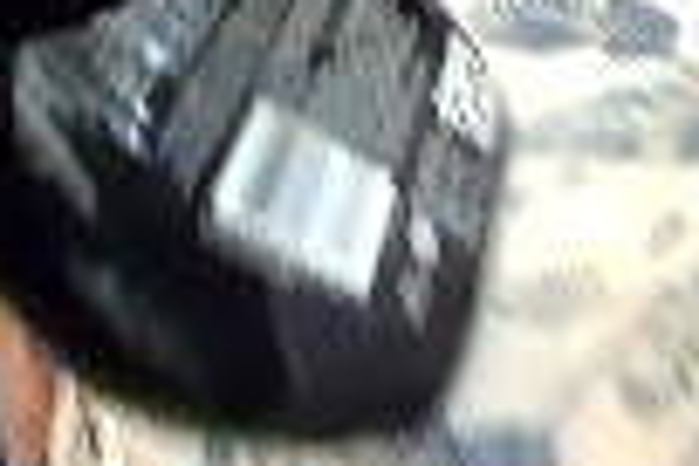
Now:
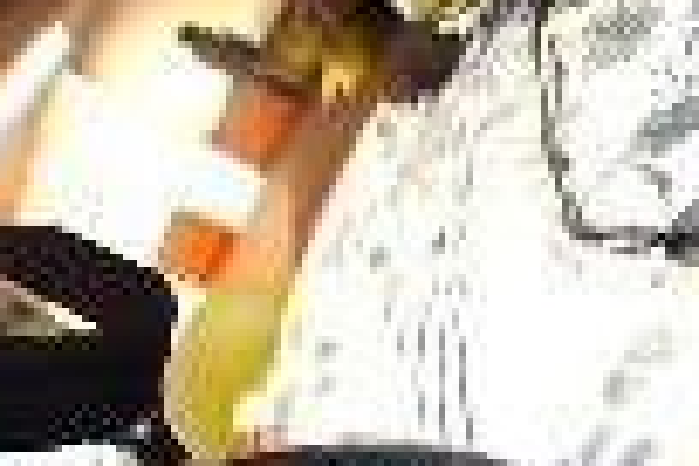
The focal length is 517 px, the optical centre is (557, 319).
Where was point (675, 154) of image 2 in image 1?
out of view
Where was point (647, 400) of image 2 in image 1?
hidden
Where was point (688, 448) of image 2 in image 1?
hidden
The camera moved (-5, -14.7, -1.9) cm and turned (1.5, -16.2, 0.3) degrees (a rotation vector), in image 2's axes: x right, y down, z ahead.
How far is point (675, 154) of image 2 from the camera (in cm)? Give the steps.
Same point in image 1: out of view, so can't triangulate
Depth ≈ 27.1 cm
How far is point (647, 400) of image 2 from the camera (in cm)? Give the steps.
Same point in image 1: hidden, so can't triangulate
Depth ≈ 24.2 cm
